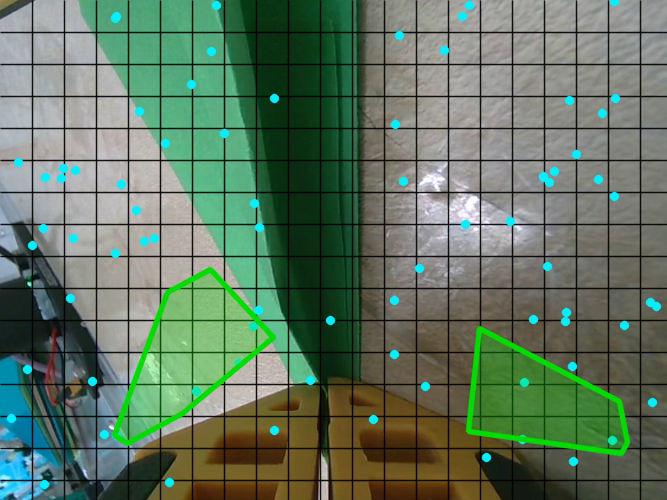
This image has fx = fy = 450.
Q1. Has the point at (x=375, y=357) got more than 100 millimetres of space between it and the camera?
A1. no

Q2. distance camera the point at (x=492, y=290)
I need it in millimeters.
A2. 59

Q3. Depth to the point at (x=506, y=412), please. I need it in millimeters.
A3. 64

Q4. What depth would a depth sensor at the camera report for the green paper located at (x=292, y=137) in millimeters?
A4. 74

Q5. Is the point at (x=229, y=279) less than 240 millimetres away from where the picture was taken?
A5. yes

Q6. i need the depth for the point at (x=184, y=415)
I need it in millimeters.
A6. 198

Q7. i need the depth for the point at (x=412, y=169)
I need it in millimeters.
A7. 62

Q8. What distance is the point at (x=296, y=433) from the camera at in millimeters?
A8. 70

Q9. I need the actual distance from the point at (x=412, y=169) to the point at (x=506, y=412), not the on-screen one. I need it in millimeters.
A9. 36

